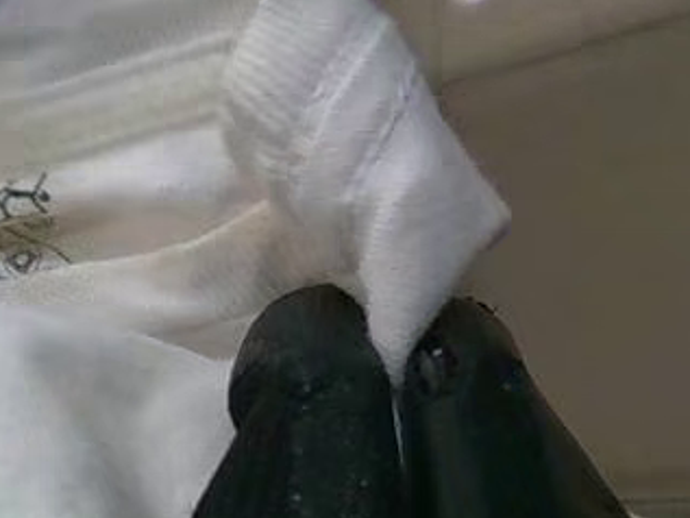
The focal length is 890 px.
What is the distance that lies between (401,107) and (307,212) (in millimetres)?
13

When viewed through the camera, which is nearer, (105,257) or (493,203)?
(493,203)

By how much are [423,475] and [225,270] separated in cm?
4.6

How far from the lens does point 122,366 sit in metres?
0.104

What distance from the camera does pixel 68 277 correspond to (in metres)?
0.114

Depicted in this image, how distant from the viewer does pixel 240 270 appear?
0.340ft

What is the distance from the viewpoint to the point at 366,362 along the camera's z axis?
0.244 ft

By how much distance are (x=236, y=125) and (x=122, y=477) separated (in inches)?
1.58

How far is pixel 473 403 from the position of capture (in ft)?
0.224

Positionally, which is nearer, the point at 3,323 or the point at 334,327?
the point at 334,327

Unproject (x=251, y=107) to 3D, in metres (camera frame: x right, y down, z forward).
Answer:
(-0.009, -0.014, 0.084)

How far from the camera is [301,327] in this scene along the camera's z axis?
0.250 ft

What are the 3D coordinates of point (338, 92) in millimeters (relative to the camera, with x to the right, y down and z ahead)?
(-1, -15, 82)

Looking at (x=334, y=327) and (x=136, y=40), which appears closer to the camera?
(x=334, y=327)

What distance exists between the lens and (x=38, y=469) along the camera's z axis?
0.296ft

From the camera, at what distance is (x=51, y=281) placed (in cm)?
11.5

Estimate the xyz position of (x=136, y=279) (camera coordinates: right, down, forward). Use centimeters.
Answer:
(-2.7, 0.3, 11.0)

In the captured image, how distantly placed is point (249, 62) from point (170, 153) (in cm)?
3.1

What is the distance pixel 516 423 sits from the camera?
6.7cm

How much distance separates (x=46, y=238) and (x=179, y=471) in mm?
42

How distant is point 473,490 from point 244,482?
0.017 m
